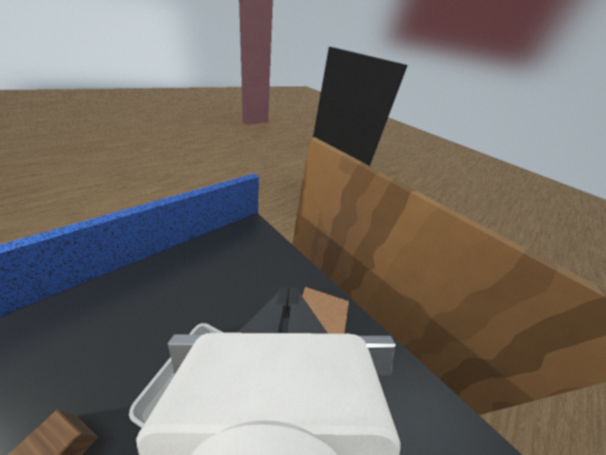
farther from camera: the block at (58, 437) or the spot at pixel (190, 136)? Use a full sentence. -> Of the block at (58, 437) and the spot at pixel (190, 136), the more remote from the camera is the spot at pixel (190, 136).
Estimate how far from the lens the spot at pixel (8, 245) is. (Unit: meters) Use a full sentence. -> The spot at pixel (8, 245) appears at a camera distance of 0.323 m.
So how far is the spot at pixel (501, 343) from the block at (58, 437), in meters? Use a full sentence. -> The straight-line distance between the spot at pixel (501, 343) and the block at (58, 437) is 0.700 m.
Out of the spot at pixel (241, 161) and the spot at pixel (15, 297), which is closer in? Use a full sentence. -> Looking at the spot at pixel (241, 161) and the spot at pixel (15, 297), the camera sits closer to the spot at pixel (15, 297).
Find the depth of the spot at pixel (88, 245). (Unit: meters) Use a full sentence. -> By my estimate, the spot at pixel (88, 245) is 0.386 m from the camera.
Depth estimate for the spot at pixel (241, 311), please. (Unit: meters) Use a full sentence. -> The z-distance from the camera to the spot at pixel (241, 311) is 0.409 m.
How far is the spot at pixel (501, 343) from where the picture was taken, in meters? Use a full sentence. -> From the viewpoint of this photo, the spot at pixel (501, 343) is 0.453 m away.
